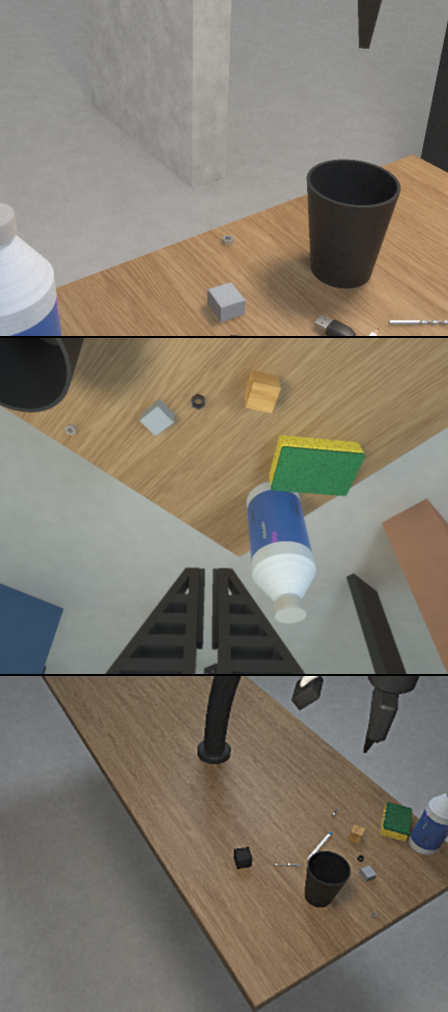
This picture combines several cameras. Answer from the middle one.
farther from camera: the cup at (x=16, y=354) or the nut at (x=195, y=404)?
The nut is further away.
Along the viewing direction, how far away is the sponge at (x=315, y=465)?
Around 39.7 cm.
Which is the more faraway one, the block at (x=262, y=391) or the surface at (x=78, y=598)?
The surface at (x=78, y=598) is further.
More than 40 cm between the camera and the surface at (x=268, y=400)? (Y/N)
N.
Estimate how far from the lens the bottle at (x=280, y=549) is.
Close to 36.7 cm.
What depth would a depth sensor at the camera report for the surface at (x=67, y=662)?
About 245.7 cm.
